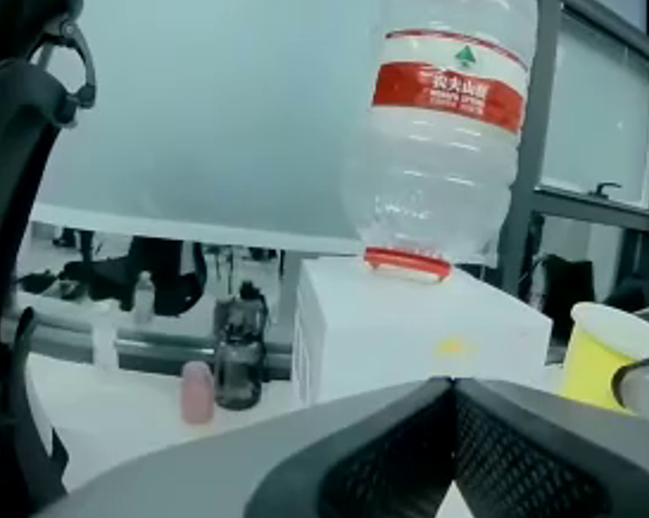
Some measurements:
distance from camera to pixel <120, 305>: 1106 millimetres.
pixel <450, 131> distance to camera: 363 millimetres.
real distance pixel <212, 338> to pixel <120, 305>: 295 millimetres.
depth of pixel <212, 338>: 1152 millimetres.
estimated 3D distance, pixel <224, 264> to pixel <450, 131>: 869 millimetres.
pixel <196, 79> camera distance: 944 millimetres.
